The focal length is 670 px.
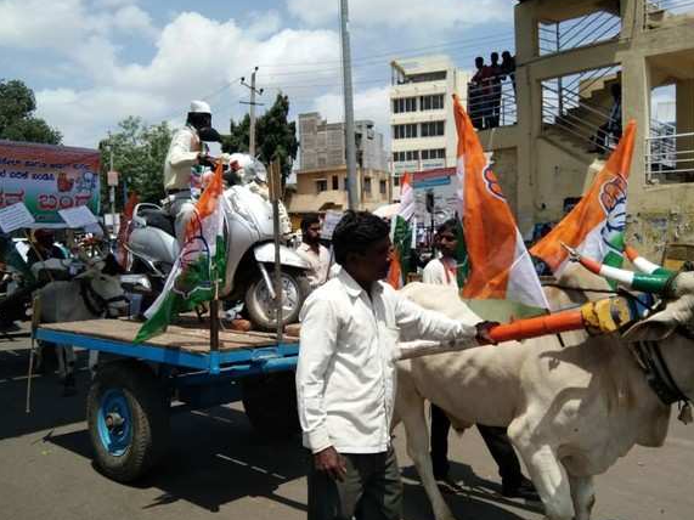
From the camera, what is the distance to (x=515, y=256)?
3.49 metres

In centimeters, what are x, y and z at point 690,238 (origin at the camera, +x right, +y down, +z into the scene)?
(779, -48, 1525)

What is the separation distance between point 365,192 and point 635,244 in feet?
113

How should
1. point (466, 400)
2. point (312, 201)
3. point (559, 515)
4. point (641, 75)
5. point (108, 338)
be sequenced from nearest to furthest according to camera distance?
point (559, 515) < point (466, 400) < point (108, 338) < point (641, 75) < point (312, 201)

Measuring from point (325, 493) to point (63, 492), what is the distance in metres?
2.93

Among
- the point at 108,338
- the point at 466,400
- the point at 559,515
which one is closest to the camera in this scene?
the point at 559,515

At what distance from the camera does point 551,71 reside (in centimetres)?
1763

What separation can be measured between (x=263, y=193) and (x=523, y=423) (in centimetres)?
317

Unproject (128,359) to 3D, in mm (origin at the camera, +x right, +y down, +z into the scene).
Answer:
(-1673, 758, 5151)

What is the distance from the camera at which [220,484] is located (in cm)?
501

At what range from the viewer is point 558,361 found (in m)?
3.53

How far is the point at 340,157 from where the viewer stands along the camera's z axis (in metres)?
50.5

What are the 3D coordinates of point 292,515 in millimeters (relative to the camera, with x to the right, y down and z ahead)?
(-363, 1697, 4432)

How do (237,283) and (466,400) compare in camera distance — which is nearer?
(466,400)

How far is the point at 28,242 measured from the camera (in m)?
9.77

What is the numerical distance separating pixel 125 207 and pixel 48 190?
4.13m

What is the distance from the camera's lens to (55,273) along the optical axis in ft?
29.5

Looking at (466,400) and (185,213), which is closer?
(466,400)

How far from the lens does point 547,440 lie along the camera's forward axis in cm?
346

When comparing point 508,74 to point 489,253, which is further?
point 508,74

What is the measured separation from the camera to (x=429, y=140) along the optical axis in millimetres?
61418

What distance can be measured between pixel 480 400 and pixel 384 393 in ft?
4.16

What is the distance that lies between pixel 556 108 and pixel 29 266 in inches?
560
